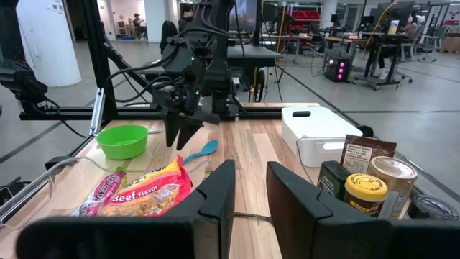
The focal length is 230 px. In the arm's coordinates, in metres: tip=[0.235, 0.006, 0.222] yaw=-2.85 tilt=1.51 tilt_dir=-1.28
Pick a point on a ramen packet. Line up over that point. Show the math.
Ramen packet: pixel (146, 198)
Where the gripper would land: below the image
Error right in the image ≈ -0.103 m
Error up in the image ≈ 0.119 m
Image right, in the arm's axes = (cos(yaw), sin(yaw)) = (cos(-2.85), sin(-2.85)) = (-0.958, -0.287)
Image up, in the arm's axes = (-sin(yaw), cos(yaw)) = (0.287, -0.958)
Move = error right × image right + error up × image up = -0.103 × (-0.958, -0.287) + 0.119 × (0.287, -0.958) = (0.133, -0.084) m
New position = tip + move = (0.235, 0.006) + (0.133, -0.084) = (0.368, -0.078) m
Length of the move = √(0.133² + (-0.084)²) = 0.157 m
Lined up before the move (within 0.02 m)? 0.157 ≥ 0.02, so no
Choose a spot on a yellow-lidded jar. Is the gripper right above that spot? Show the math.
Yellow-lidded jar: pixel (366, 188)
Where the gripper would land: below the image
Error right in the image ≈ 0.170 m
Error up in the image ≈ 0.153 m
Image right, in the arm's axes = (cos(yaw), sin(yaw)) = (cos(-2.85), sin(-2.85)) = (-0.958, -0.287)
Image up, in the arm's axes = (-sin(yaw), cos(yaw)) = (0.287, -0.958)
Move = error right × image right + error up × image up = 0.170 × (-0.958, -0.287) + 0.153 × (0.287, -0.958) = (-0.119, -0.195) m
New position = tip + move = (0.235, 0.006) + (-0.119, -0.195) = (0.116, -0.189) m
Length of the move = √((-0.119)² + (-0.195)²) = 0.228 m
Lined up (within 0.02 m)? 0.228 ≥ 0.02, so no
